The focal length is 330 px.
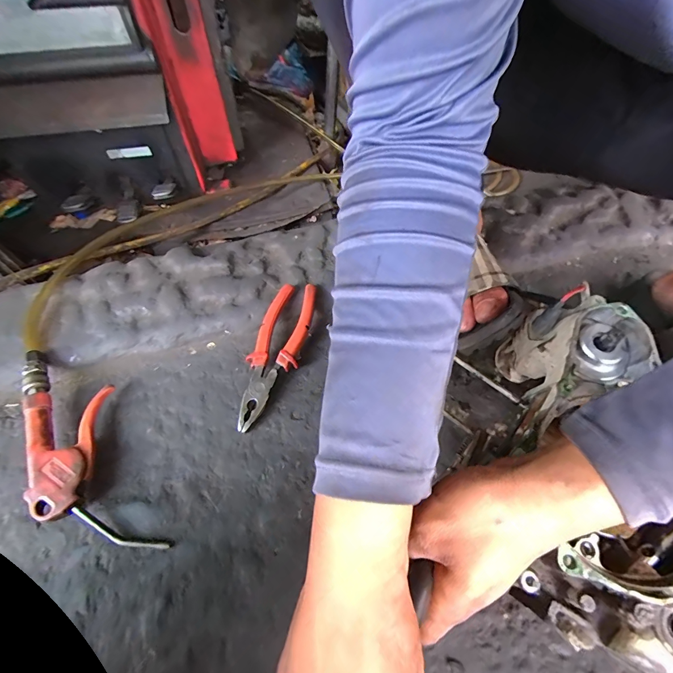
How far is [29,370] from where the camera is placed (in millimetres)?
366

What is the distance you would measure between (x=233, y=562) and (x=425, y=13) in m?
0.39

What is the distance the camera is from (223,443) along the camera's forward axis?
348 mm

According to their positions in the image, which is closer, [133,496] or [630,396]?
[630,396]

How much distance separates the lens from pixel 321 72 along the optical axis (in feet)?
3.80

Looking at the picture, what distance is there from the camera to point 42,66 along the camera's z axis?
0.55 meters

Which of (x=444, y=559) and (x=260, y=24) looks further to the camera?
(x=260, y=24)

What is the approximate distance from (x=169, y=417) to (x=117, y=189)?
68.3 centimetres

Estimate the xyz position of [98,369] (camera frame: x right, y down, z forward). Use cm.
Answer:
(-28.8, 4.0, 40.0)

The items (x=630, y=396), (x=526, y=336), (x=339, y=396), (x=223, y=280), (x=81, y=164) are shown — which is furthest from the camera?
(x=81, y=164)

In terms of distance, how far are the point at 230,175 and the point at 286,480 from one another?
0.81m

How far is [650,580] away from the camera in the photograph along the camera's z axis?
0.702 ft

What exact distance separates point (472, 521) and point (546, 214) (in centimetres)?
50.3

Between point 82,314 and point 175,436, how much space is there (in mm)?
218

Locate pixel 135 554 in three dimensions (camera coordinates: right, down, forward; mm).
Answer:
(-176, 191, 290)

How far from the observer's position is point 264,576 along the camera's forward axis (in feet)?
0.90

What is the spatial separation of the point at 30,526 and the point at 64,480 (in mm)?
52

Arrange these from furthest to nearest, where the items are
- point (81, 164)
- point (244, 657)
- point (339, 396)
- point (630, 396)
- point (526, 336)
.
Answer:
1. point (81, 164)
2. point (526, 336)
3. point (244, 657)
4. point (630, 396)
5. point (339, 396)

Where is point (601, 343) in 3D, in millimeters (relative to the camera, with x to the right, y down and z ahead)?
(216, 6, 270)

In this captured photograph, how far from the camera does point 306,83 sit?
1254 millimetres

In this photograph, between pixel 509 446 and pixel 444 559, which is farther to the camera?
pixel 509 446

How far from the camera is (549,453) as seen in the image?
0.19 meters

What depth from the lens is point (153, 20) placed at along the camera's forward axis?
606mm
